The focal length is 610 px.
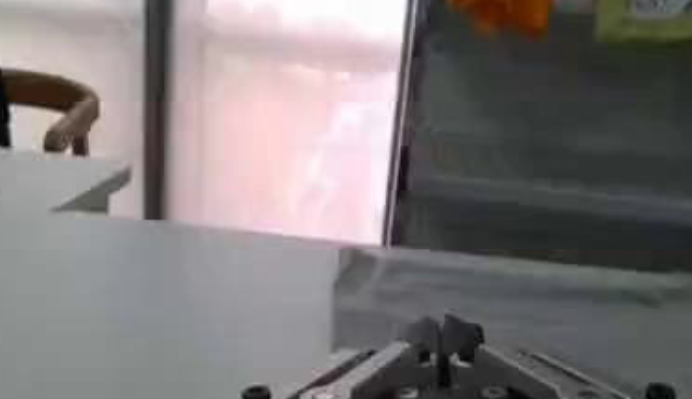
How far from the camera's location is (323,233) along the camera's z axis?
5.895 ft

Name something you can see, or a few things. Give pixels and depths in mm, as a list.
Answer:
- shirt [641,335]: 473 mm

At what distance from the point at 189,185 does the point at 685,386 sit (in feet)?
5.238

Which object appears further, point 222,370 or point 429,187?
point 429,187

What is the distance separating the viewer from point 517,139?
1462 mm

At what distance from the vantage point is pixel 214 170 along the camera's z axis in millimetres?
1810

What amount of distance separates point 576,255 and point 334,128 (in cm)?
73.4

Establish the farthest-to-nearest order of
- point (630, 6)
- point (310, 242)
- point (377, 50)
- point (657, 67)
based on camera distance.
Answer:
point (377, 50) → point (657, 67) → point (630, 6) → point (310, 242)

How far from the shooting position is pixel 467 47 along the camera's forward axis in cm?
141.1

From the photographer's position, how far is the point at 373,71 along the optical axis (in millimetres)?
1644

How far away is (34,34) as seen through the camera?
1781 mm

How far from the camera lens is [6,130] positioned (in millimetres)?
1610

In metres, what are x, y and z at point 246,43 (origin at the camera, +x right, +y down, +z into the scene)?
(-0.270, -0.428, 1.691)

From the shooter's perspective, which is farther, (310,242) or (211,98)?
(211,98)

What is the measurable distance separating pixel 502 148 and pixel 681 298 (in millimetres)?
861

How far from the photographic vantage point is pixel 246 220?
1.832 m

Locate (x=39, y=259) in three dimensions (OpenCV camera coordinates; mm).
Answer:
(-251, 49, 527)

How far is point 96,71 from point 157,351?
156.6cm
